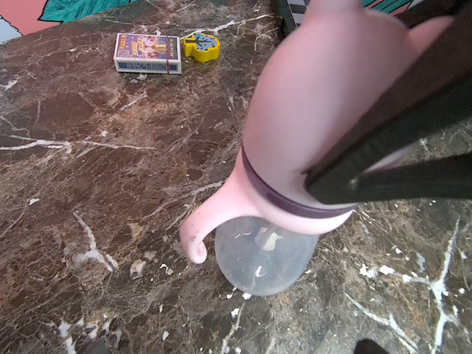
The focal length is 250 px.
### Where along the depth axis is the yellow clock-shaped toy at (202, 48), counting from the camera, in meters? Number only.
0.377

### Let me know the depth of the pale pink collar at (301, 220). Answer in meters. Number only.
0.110

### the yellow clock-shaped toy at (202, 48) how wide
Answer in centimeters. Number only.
5.3

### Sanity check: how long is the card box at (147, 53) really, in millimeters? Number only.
89

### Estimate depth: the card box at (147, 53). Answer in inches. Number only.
13.7

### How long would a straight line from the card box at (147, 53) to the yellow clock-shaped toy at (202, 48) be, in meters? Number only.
0.082

